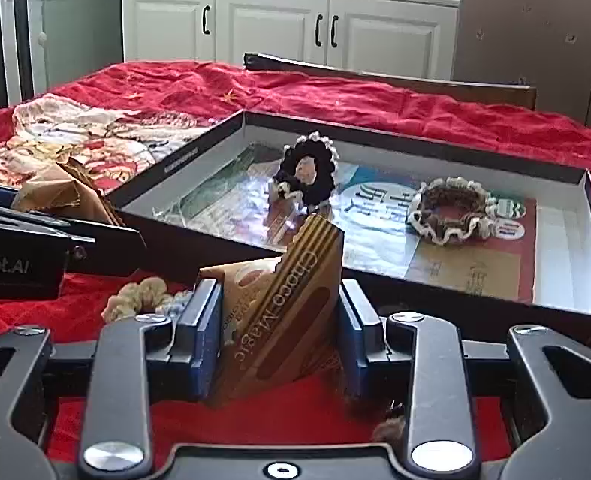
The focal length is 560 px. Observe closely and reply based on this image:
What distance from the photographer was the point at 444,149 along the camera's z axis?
460mm

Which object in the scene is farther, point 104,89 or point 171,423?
point 104,89

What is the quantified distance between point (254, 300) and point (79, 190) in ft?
0.306

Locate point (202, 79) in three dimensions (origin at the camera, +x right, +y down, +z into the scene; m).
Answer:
(-0.127, -0.217, 0.732)

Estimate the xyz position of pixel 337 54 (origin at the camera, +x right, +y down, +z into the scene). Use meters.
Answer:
(0.150, -0.646, 1.882)

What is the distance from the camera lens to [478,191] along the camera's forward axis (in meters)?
0.414

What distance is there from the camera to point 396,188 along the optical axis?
453mm

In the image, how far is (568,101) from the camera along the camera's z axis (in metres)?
1.349

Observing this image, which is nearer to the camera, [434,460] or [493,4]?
[434,460]

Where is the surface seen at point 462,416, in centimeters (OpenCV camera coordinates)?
(2.2, 2.4, 6.9)

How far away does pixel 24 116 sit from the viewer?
57.6 cm

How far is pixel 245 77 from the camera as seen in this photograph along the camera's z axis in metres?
0.724

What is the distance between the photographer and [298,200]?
0.423 meters

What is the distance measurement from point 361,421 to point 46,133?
0.464 meters

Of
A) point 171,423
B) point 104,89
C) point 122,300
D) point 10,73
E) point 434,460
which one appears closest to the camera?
point 434,460

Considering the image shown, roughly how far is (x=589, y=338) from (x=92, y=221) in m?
0.239

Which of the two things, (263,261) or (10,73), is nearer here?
(263,261)

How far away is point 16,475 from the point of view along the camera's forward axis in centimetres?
5.2

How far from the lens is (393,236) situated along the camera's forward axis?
392 millimetres

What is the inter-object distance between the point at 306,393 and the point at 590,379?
7.99 inches

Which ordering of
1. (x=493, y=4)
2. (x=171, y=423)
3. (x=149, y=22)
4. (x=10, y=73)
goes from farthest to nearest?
(x=149, y=22)
(x=10, y=73)
(x=493, y=4)
(x=171, y=423)

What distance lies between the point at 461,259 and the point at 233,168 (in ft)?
0.700

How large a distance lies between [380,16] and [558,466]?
189.8 cm
